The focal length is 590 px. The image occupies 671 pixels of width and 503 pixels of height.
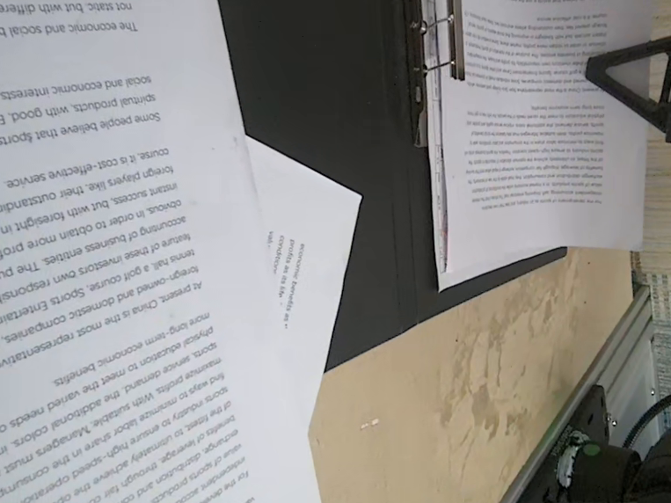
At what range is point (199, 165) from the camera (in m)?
0.259

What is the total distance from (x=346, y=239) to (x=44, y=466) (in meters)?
0.156

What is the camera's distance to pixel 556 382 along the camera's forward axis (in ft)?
1.714

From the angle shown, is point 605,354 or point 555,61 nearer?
point 555,61

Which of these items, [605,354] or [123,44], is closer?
[123,44]

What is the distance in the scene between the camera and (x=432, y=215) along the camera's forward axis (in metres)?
0.374

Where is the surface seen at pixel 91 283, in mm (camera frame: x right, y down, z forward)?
(-84, 10, 234)

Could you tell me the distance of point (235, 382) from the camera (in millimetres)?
276

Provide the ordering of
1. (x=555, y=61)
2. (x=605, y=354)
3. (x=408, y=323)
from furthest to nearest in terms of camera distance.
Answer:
1. (x=605, y=354)
2. (x=555, y=61)
3. (x=408, y=323)

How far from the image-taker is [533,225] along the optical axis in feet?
1.543

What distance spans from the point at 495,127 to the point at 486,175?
3.6cm

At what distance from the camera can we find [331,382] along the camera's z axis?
1.056ft

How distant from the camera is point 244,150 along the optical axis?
27.4 cm

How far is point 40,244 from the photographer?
0.727 ft

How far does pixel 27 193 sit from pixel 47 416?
0.071 m

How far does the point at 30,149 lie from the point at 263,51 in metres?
0.105

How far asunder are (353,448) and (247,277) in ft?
0.390

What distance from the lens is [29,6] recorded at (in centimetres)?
21.7

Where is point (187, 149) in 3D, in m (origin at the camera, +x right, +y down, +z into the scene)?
(-0.057, -0.039, 0.255)

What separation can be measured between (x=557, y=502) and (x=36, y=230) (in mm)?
466

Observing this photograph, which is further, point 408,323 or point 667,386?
point 667,386

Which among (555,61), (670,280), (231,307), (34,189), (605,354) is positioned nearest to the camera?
(34,189)

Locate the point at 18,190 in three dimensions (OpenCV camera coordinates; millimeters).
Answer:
(-100, -19, 217)
